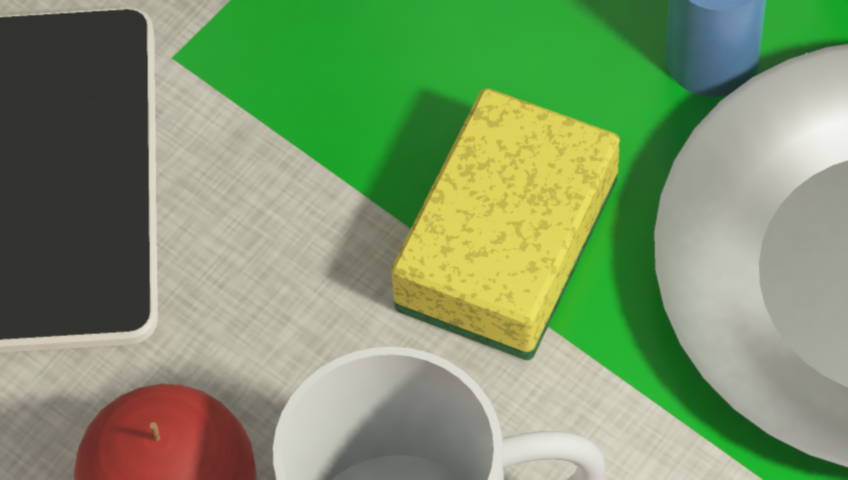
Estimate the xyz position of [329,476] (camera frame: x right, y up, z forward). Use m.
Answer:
(-0.035, -0.087, 1.129)

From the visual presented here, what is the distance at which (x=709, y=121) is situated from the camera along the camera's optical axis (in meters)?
1.181

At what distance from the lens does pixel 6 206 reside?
1189 millimetres

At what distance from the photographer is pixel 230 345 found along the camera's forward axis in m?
1.166

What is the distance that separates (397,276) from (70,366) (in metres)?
0.131

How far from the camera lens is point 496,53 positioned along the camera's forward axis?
1.226m

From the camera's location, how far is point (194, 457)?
107.9cm

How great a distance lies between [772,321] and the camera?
1159 mm

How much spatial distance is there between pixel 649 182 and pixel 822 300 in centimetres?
8.4

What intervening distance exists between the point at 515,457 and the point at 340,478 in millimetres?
98

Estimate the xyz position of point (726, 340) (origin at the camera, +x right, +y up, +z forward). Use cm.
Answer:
(11.3, -3.8, 114.3)

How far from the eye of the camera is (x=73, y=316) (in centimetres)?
116.5

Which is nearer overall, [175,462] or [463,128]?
[175,462]

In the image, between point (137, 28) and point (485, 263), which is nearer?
point (485, 263)

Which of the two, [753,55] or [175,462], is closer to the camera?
[175,462]

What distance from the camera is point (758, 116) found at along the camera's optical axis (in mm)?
1187
